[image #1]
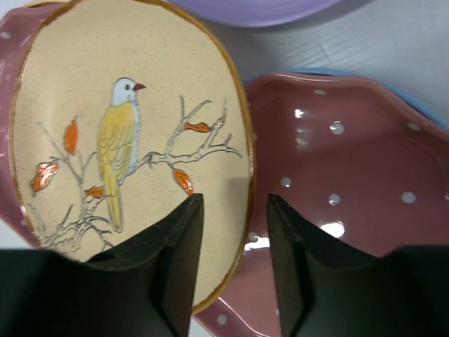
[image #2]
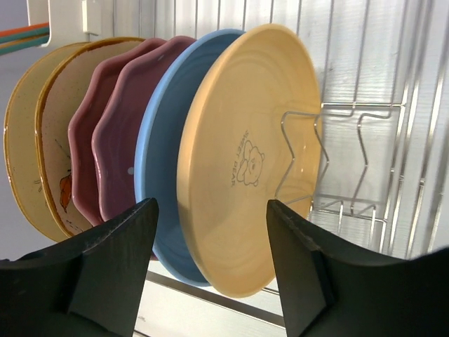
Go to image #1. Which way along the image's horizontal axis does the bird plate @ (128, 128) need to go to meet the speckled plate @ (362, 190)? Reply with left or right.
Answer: right
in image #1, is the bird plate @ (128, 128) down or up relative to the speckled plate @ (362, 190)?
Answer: up
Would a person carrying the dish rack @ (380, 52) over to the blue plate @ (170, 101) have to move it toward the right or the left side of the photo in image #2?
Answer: left
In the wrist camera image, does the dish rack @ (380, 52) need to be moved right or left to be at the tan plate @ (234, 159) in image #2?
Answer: left
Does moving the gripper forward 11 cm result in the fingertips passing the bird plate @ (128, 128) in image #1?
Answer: Yes.
